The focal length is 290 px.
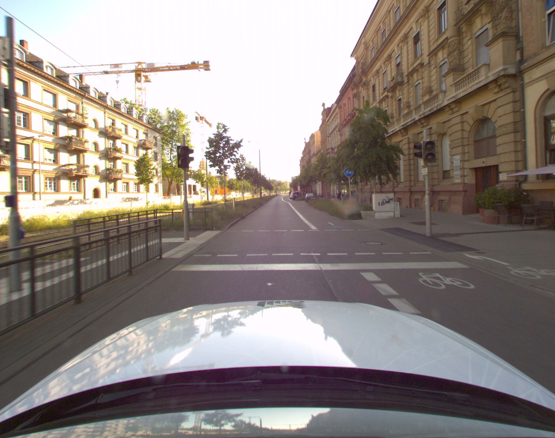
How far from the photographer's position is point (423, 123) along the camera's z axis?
758 inches

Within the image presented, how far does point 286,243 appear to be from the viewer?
8.95 meters

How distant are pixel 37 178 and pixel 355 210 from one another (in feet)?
106

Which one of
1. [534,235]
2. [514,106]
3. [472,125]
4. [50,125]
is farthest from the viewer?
[50,125]

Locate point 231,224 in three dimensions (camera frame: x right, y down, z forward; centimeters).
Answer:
(-223, 26, 1392)

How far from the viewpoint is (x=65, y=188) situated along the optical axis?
33.8 m

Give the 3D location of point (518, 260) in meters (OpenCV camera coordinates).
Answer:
(5.08, 0.85, 6.22)

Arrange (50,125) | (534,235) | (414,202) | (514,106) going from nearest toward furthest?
(534,235)
(514,106)
(414,202)
(50,125)

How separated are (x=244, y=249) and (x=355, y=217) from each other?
33.8ft

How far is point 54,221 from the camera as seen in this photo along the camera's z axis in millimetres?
16692

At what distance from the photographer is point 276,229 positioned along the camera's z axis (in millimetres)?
12750

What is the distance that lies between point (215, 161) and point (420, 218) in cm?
1262

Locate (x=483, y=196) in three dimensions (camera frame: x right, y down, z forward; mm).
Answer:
(8482, -927, 11875)

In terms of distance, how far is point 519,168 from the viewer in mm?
12106

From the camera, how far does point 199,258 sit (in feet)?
23.3

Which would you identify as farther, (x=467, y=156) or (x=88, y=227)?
(x=467, y=156)

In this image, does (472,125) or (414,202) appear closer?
(472,125)

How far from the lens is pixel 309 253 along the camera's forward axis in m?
7.50

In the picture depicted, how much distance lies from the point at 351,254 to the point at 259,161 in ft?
157

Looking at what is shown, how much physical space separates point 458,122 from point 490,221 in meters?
6.79

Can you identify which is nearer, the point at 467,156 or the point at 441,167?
the point at 467,156

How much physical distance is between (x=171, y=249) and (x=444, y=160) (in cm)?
1753

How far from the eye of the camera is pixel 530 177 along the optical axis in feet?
38.3
